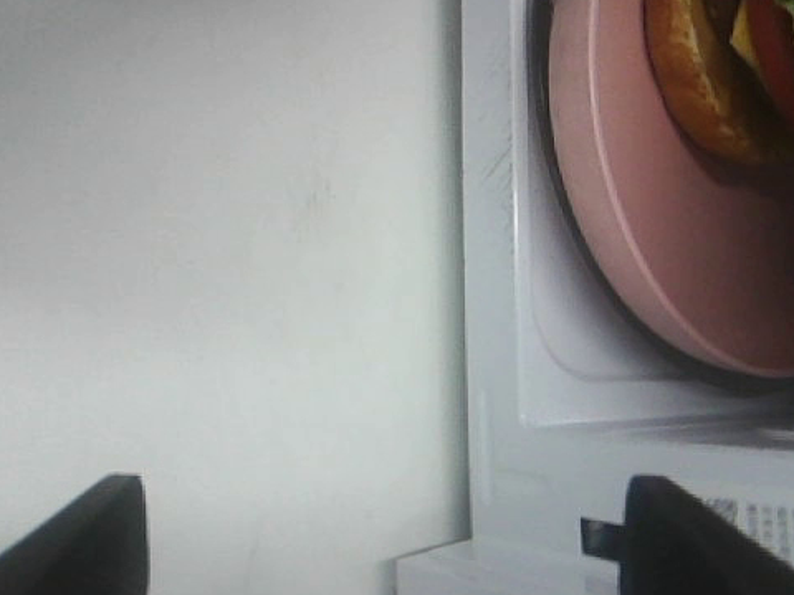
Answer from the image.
Question: In the end effector's frame, what's the up/down move from the current aim to the burger seen at <786, 37>?
A) up by 61 mm B) down by 61 mm
Answer: A

Question: Is the plate seen at <687, 233> inside 100 mm of the manipulator's finger tips?
A) Yes B) No
Answer: B

Question: What lateral offset do the fingertips have to make up to be aligned with the burger seen at <786, 37>?
A) right by 132 mm B) left by 132 mm
Answer: A

Question: Going 300 mm along the direction the fingers point: short of the burger seen at <786, 37> still?
A) Yes B) No
Answer: B

